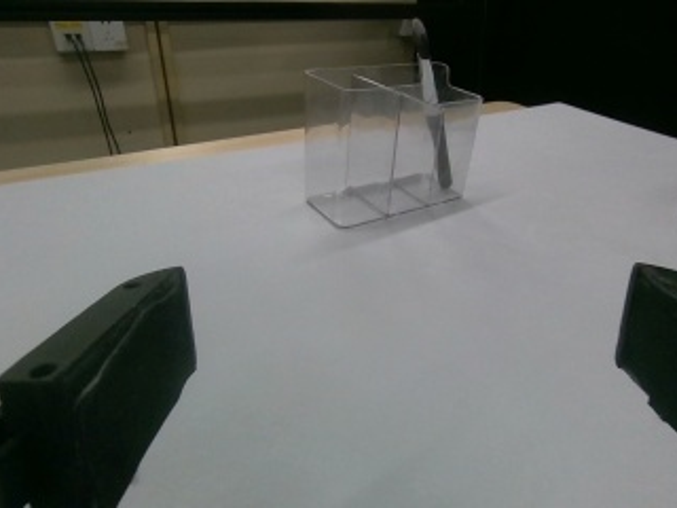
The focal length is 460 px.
farther from viewpoint point (x=538, y=284) vs point (x=58, y=94):
Point (x=58, y=94).
point (x=604, y=161) depth from viewpoint:
48.0 centimetres.
point (x=142, y=64) z distance from camera:
132.6 centimetres.
point (x=333, y=280) z distance from camera:
28.6 centimetres.
distance camera to point (x=591, y=56):
111.1 centimetres.
distance camera to point (x=519, y=303):
27.2 centimetres.
distance from point (x=142, y=64) to point (x=519, y=303):
136.9 centimetres.
line length point (x=591, y=56) to point (x=604, y=161):
82.1 centimetres.
